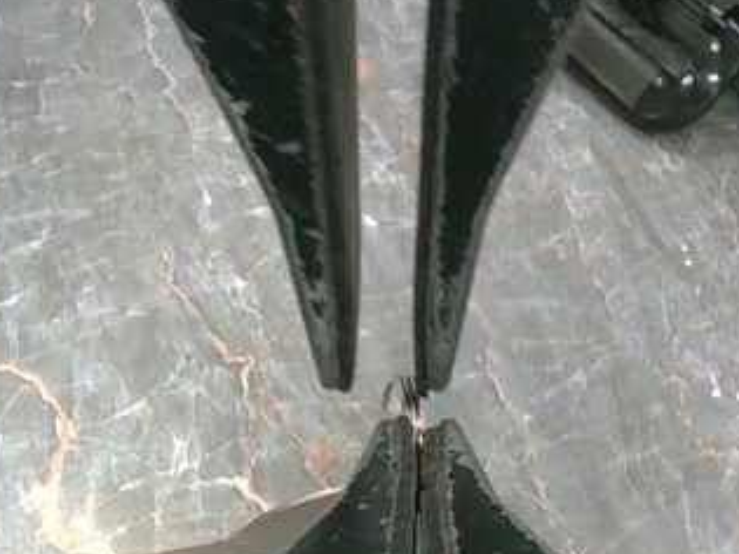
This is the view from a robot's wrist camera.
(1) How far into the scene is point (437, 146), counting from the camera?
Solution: Roughly 4.7 inches
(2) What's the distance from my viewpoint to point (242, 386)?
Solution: Roughly 14.4 inches
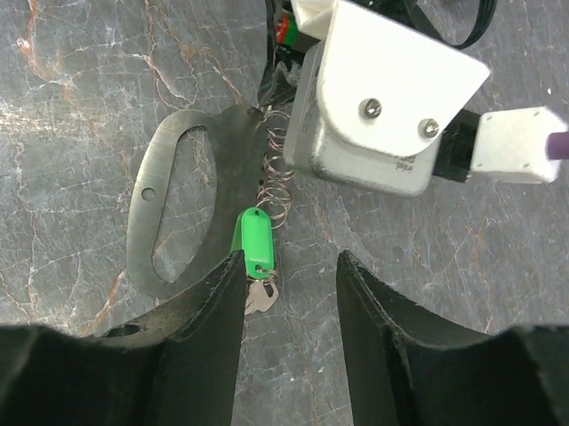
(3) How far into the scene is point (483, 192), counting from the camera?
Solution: Roughly 14.6 inches
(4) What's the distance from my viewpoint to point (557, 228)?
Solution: Roughly 16.6 inches
